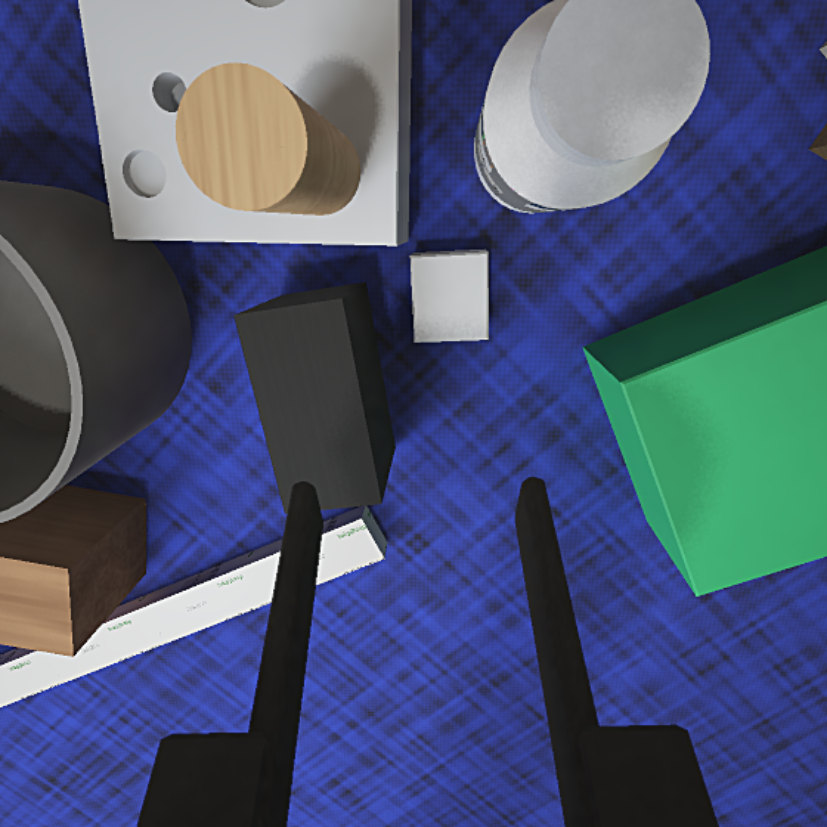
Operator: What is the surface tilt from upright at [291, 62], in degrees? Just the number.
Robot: 90
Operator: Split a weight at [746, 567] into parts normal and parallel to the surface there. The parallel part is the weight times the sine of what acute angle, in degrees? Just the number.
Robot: 0
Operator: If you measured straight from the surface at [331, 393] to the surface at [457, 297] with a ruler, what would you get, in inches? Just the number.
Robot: 2
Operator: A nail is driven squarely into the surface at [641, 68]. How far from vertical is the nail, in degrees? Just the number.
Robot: 0
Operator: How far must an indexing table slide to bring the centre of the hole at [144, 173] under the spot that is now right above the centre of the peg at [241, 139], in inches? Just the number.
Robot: 2
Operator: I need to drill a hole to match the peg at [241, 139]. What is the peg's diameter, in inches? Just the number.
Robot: 1
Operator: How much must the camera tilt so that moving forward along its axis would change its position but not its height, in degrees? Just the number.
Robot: 71
